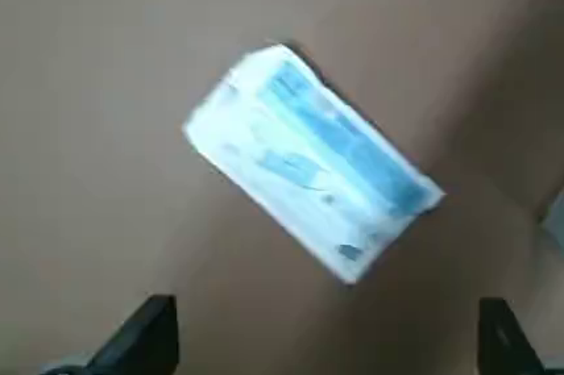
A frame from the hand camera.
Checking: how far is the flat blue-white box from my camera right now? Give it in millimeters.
516 millimeters
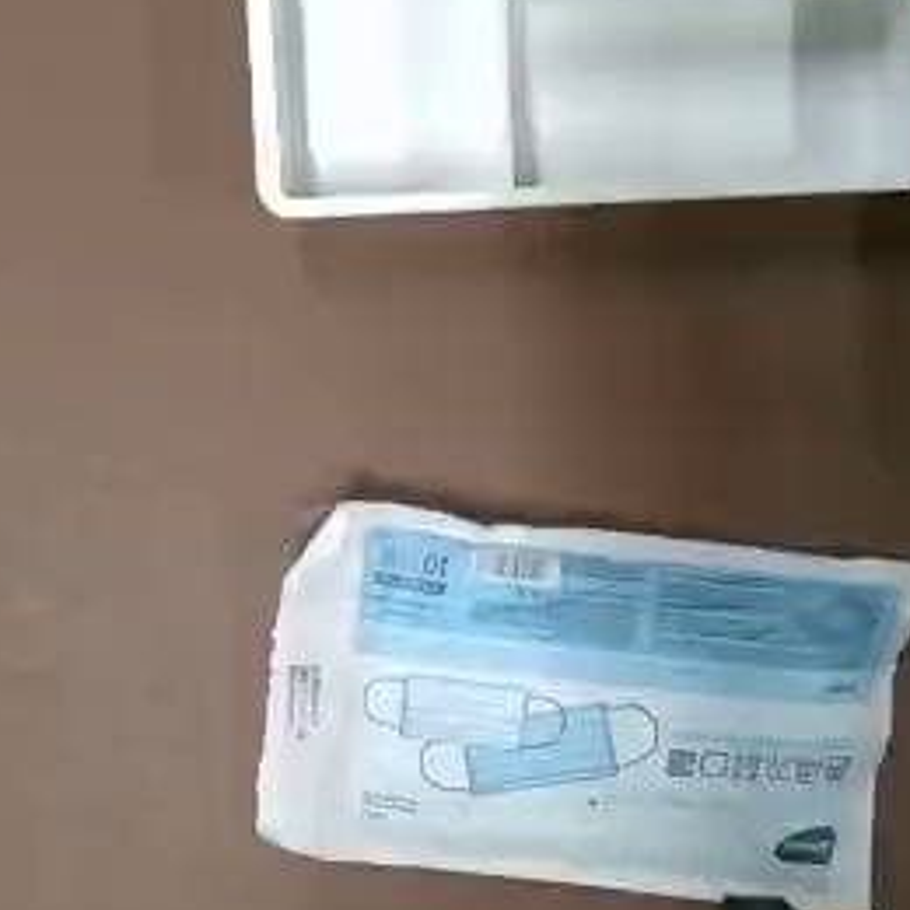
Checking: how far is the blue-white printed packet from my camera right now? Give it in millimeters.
516 millimeters
